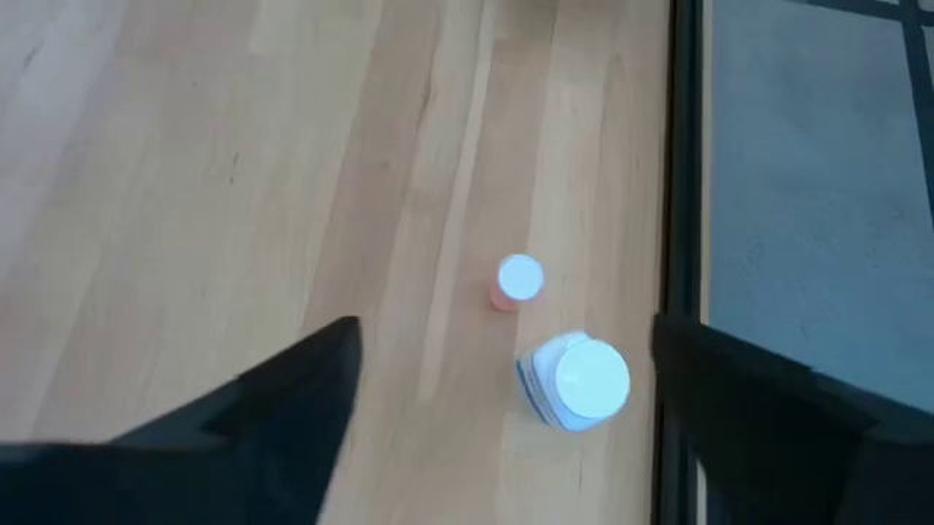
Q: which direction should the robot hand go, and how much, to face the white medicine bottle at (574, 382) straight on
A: 42 mm right, 84 mm down.
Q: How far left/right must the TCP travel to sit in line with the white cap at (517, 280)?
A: 17 mm right.
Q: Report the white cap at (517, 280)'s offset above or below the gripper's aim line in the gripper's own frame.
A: 50 mm down.
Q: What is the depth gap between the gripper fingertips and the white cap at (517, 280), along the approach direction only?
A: Around 153 mm.
